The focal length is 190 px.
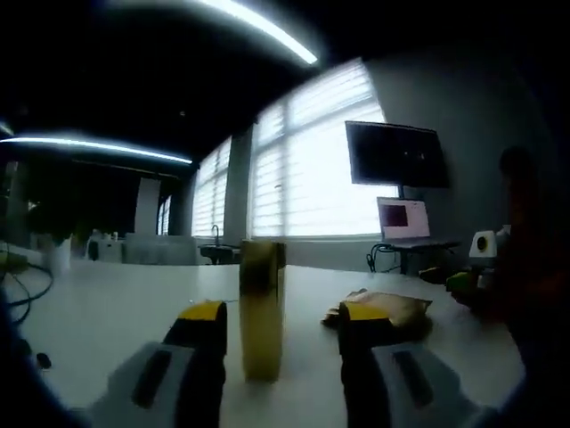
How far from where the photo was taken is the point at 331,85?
1830 millimetres

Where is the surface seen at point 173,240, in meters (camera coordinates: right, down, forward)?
(-0.705, 0.138, 1.009)

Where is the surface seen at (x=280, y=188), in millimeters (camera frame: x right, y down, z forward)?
(-95, -362, 2327)

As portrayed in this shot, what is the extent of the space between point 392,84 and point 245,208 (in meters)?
2.59

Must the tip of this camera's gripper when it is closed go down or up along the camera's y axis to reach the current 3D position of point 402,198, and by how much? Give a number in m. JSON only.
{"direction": "up", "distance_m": 0.169}

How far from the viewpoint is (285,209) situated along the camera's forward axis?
220.2 centimetres

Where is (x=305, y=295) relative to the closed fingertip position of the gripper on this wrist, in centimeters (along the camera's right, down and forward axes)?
(5.1, 16.9, 37.9)

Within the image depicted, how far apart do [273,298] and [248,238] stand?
263.9 centimetres

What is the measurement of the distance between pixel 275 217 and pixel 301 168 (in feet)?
2.26

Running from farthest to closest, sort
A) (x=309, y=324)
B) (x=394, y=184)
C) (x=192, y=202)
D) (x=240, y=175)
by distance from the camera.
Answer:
(x=192, y=202) → (x=240, y=175) → (x=394, y=184) → (x=309, y=324)

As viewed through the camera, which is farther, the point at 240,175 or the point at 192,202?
the point at 192,202

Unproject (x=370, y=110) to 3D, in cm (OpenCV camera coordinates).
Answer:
(78.4, -102.6, 147.0)

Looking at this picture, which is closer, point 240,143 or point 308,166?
point 308,166

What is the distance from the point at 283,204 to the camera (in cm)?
224.7

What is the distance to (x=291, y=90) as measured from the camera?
7.685 ft

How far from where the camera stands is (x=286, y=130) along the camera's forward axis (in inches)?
93.27

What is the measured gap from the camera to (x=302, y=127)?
7.026 feet

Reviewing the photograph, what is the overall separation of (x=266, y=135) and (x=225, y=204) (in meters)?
1.52

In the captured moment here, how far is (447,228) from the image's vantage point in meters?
0.88

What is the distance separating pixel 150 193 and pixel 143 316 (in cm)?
544.3

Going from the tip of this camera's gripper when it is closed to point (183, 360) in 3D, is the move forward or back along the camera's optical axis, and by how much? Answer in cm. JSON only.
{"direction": "back", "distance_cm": 7.7}

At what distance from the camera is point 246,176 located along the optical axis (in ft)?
9.82

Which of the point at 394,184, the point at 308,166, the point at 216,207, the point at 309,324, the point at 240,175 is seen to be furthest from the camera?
the point at 216,207

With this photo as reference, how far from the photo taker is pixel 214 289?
0.52 m

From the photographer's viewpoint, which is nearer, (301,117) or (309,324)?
(309,324)

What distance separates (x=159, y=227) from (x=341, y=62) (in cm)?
548.9

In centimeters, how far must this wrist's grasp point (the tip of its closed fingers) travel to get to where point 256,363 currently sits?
11.8
